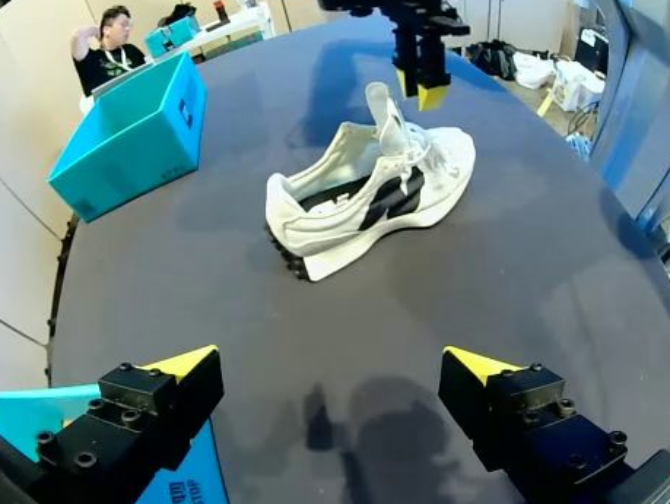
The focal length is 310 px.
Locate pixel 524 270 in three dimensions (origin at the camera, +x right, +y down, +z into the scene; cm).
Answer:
(22.2, 2.5, 31.3)

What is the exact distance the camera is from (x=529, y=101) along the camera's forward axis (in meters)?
1.681

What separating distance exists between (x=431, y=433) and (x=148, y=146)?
0.570m

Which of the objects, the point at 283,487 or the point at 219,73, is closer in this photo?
the point at 283,487

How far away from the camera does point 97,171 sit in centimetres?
42.6

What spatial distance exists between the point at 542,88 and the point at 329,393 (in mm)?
2618

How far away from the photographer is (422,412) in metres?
0.259

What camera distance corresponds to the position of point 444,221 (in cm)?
36.8

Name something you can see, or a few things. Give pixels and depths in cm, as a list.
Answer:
- shoe (371, 192): 29.9 cm

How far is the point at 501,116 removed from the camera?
0.463m

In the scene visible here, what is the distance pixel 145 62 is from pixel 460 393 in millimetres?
2190

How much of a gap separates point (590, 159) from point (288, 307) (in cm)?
90.1

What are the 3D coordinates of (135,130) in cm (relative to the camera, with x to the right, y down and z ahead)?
(-32.9, -19.4, 40.0)

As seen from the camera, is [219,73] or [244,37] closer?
[219,73]

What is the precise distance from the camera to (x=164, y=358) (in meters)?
0.328

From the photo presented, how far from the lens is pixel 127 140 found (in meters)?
0.409

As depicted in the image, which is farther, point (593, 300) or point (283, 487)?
point (593, 300)

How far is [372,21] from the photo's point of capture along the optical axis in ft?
2.748
